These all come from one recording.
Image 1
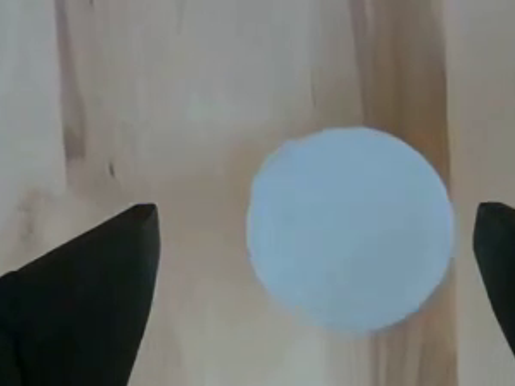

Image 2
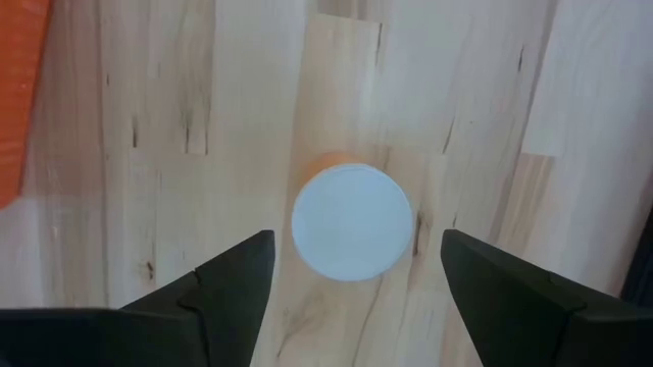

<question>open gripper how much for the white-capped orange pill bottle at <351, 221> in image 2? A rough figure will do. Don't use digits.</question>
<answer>four centimetres</answer>
